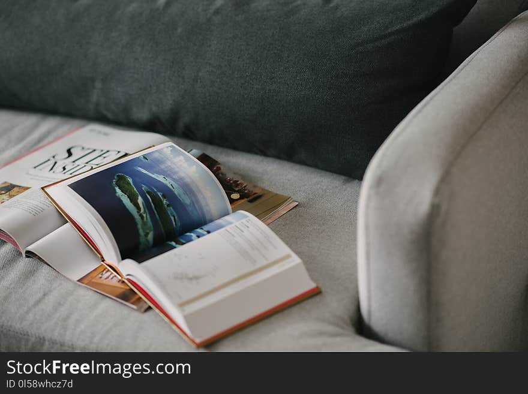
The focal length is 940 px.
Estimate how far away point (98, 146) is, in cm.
161.1
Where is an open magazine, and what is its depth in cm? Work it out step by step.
Position in the image: (183, 240)
Edge pixels: (75, 176), (287, 305)
Apparent size = sqrt((287 - 75)^2 + (305 - 176)^2) = 248 px
Real size ≈ 34.0 cm
Distance = focal length * real size / apparent size = 940 * 34.0 / 248 = 128.9 cm
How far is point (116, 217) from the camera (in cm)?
130.9
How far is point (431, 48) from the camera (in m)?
1.391
